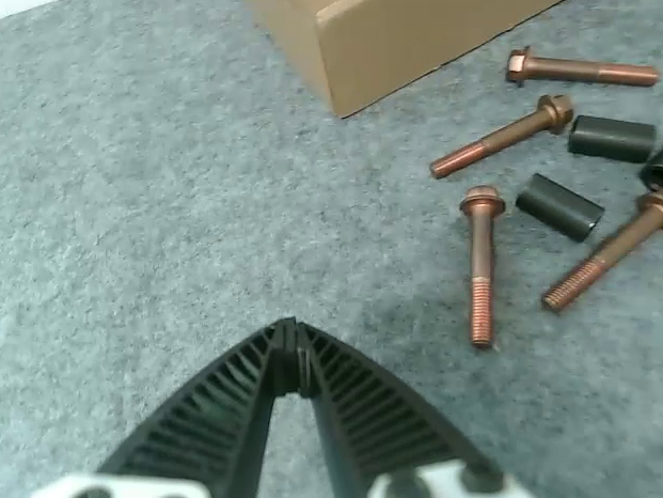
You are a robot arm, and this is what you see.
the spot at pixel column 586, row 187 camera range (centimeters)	23.7
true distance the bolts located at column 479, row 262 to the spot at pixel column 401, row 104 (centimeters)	11.4
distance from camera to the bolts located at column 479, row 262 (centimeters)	21.8
